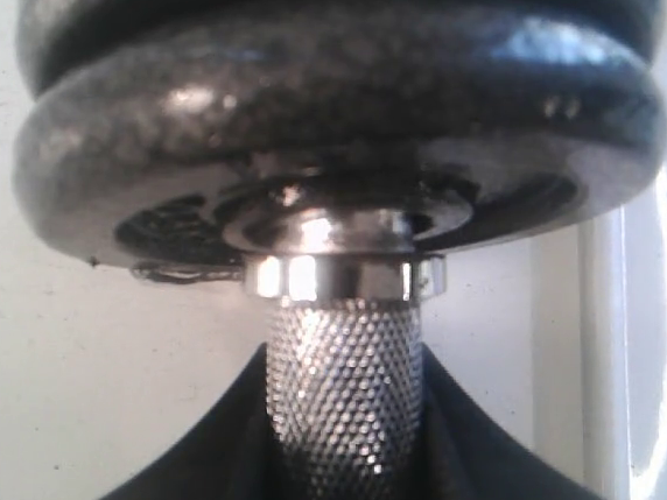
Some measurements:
Depth reading at pixel (659, 493)?
1) 19.4 cm
2) 34.6 cm
3) 61.6 cm
4) 10.9 cm
Answer:
1)
Next, the distance between pixel (76, 325) and pixel (187, 280).
Answer:
2.6 cm
pixel (325, 366) or pixel (76, 325) nearer to camera
1) pixel (325, 366)
2) pixel (76, 325)
Answer:
1)
Pixel (187, 280) is how far from the camera?
1) 48.9 cm
2) 26.2 cm
3) 14.1 cm
Answer:
3)
Next, the distance between pixel (229, 288) and pixel (513, 317).
1) 5.6 cm
2) 8.9 cm
Answer:
2)
Pixel (229, 288) is how far from the camera?
1) 14.4 cm
2) 49.4 cm
3) 7.7 cm
4) 26.6 cm
Answer:
1)
pixel (513, 317) further than 40 cm from cam
1) Yes
2) No
Answer:
2)
Give me the depth of pixel (630, 418).
1) 19.2 cm
2) 27.4 cm
3) 39.2 cm
4) 13.4 cm
Answer:
1)
